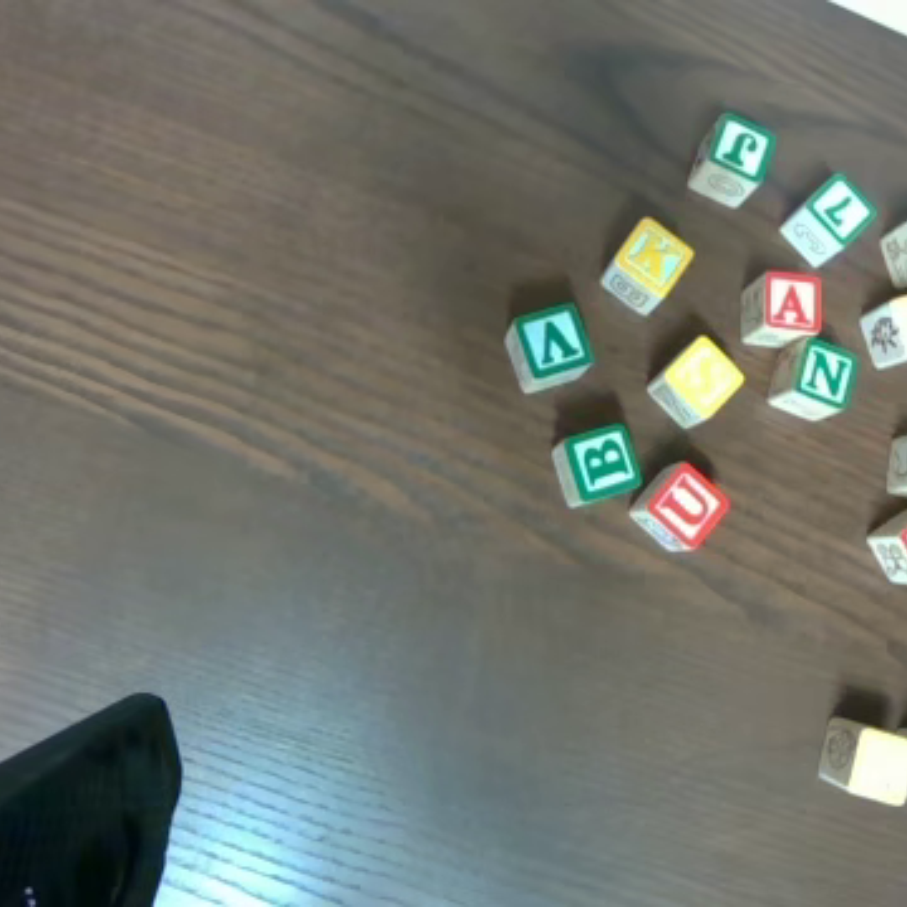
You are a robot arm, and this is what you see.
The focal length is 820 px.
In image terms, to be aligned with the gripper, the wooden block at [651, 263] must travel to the left.
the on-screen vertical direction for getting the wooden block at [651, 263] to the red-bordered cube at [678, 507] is down
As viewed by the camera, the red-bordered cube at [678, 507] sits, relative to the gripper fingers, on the right.
